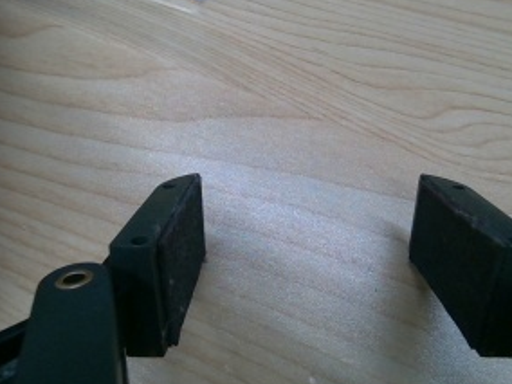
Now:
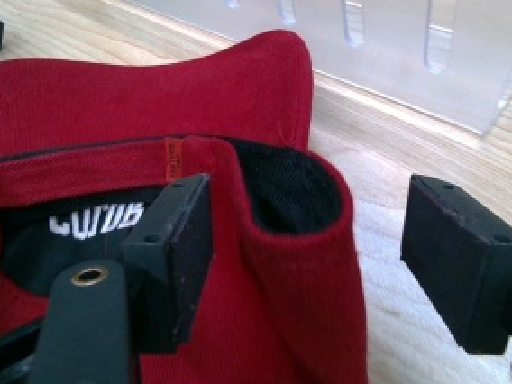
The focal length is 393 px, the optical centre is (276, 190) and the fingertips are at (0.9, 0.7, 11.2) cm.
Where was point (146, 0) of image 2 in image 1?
out of view
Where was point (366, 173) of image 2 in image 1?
[67, 49]
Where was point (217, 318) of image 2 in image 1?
out of view
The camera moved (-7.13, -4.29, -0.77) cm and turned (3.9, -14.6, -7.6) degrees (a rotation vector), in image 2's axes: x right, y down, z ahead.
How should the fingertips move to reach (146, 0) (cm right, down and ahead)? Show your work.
Match in image 1: out of view, so can't triangulate
Depth ≈ 27.0 cm
Right of the camera = (x − centre x) × depth ÷ focal length = (146 − 276) × 27.0 ÷ 393 = -8.9 cm
Down from the camera = (y − centre y) × depth ÷ focal length = (0 − 190) × 27.0 ÷ 393 = -13.1 cm
From the fingertips = (right, down, depth) − fingertips = (-8.9, -13.1, 27.0) − (0.9, 0.7, 11.2) = (-9.8, -13.8, 15.8) cm
Between the fingers? no
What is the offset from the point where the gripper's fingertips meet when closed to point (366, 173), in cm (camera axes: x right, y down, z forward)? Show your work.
Match in image 1: (67, 49)
Lens distortion: small
Without the rotation = (67, 49) rotated by (-3.9, 14.6, 7.6) degrees = (201, 72)
Disparity in x = 201 − 366 = -165 px
Pixels from centre = 201 − 276 = -75 px
Depth = (focal length × move right − pixels from centre × move ahead) ÷ disparity = (393 × (-7.13) − (-75) × (-0.77)) ÷ (-165) = (-2802.09 − 57.75) ÷ (-165) = -2859.84 ÷ (-165) = 17.3 cm
Right of the camera = (x − centre x) × depth ÷ focal length = (366 − 276) × 17.3 ÷ 393 = 4.0 cm
Down from the camera = (y − centre y) × depth ÷ focal length = (173 − 190) × 17.3 ÷ 393 = -0.7 cm
From the fingertips = (right, down, depth) − fingertips = (4.0, -0.7, 17.3) − (0.9, 0.7, 11.2) = (3.1, -1.4, 6.1) cm
Between the fingers? no
